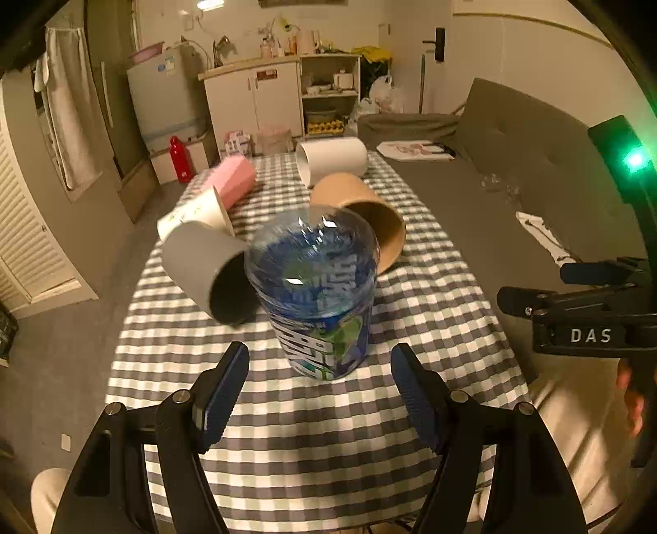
[request] Give me the range from the camera to point (168, 103). Use mm. Return JSON.
[reply] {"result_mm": 1220}
[request] Could you work out the distance between point (407, 78) and point (453, 387)? Use mm. Return JSON.
[reply] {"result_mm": 2090}
[request] Which is nearer to us in this shot, point (327, 437) or point (513, 186)? Return JSON.
[reply] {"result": "point (327, 437)"}
[request] Report the depth value at point (407, 78). Use mm. Return JSON.
[reply] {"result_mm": 1366}
[request] How far is point (272, 139) beyond point (453, 387) as seen from the camera? Use mm. Return JSON.
[reply] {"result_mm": 1358}
[request] Guess how far point (462, 208) is from the lens. Use mm. Return JSON.
[reply] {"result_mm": 689}
[request] Point (327, 437) is how far from point (513, 186)? Use mm. Return JSON.
[reply] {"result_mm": 1025}
